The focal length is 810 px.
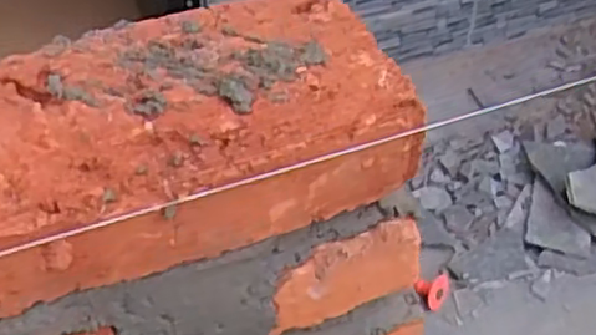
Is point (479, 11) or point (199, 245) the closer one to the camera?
point (199, 245)

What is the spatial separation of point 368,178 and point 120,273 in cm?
10.6

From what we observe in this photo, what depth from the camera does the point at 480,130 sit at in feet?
6.97

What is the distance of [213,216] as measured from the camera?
0.32 metres

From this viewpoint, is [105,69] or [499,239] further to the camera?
[499,239]

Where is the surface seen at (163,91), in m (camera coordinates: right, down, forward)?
(-0.053, -0.030, 0.330)

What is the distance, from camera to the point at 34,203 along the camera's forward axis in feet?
0.94

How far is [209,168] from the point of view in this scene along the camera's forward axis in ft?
0.99

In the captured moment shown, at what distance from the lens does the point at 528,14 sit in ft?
7.78

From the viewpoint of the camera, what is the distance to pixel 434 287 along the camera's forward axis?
5.687ft

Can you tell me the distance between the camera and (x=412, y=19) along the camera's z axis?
222.8 cm

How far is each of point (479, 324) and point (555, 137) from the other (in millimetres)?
658

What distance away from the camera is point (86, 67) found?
34.3cm

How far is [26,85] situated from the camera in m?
0.34

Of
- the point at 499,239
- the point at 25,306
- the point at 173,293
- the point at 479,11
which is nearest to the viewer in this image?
the point at 25,306

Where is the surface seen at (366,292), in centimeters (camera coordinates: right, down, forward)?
(3.3, 6.0, 38.5)

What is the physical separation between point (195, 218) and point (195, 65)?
0.07 meters

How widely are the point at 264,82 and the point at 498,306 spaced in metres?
1.48

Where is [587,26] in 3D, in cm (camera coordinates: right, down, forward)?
(89.0, -43.3, 242.1)

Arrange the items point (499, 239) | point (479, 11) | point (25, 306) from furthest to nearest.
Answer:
point (479, 11), point (499, 239), point (25, 306)

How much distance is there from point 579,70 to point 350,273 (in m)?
2.14

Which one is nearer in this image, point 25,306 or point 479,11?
point 25,306

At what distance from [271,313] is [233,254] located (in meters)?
0.05
